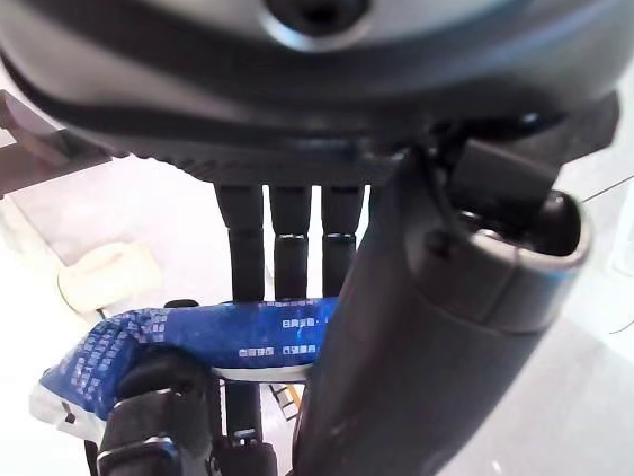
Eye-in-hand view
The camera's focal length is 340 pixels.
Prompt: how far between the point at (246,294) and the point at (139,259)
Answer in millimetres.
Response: 517mm

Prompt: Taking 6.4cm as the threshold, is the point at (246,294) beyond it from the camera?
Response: yes

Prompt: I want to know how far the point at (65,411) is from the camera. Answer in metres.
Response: 0.123m

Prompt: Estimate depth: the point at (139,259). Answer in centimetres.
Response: 58.2cm

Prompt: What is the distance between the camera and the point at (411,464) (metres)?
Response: 0.068m

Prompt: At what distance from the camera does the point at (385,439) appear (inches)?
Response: 2.7in

